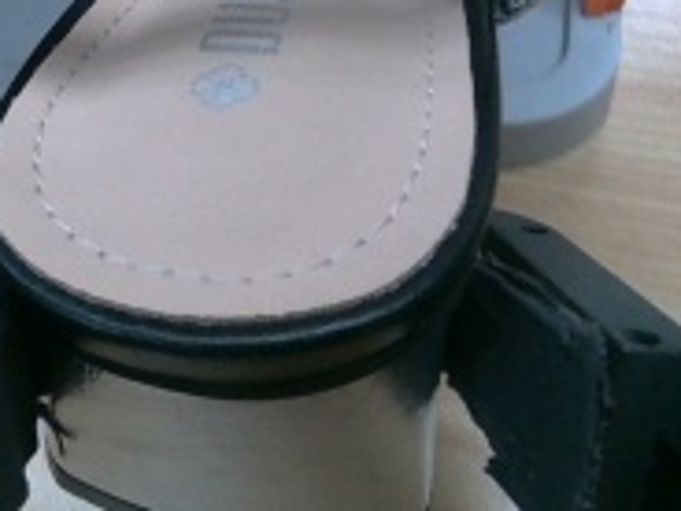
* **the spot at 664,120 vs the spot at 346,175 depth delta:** 8.8cm.
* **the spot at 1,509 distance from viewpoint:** 7.1cm.
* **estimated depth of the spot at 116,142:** 8.1cm.
